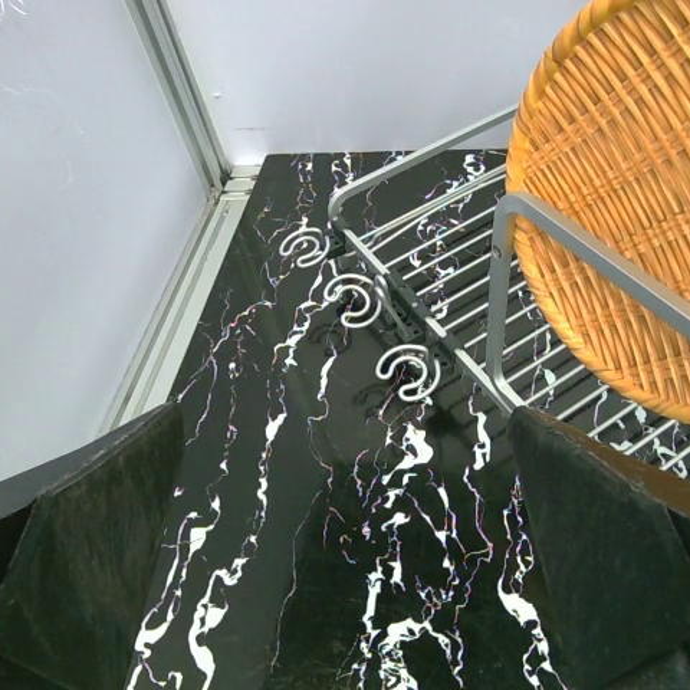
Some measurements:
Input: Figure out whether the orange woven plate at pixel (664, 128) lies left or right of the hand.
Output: Right
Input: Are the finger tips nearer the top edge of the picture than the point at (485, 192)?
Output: No
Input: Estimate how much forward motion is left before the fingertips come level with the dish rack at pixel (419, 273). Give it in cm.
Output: Around 35.1 cm
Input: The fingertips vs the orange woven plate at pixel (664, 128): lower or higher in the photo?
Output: Lower
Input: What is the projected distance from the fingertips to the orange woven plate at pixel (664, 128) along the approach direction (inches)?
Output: Around 4.6 in
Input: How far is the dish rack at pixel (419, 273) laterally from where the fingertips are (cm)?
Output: Right 6.1 cm
